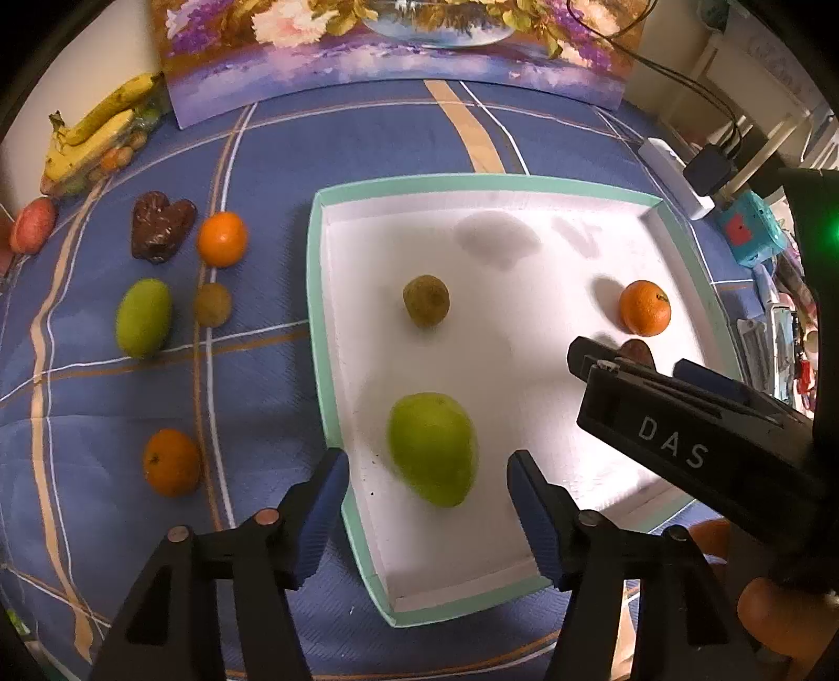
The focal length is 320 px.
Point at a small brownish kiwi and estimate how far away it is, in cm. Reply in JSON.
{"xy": [426, 300], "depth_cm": 15.6}
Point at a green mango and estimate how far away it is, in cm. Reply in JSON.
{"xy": [433, 448], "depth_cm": 12.4}
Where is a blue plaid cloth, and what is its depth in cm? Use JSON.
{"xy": [378, 131], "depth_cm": 21.3}
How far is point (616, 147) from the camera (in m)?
0.263
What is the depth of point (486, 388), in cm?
16.8
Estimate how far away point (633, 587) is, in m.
0.141
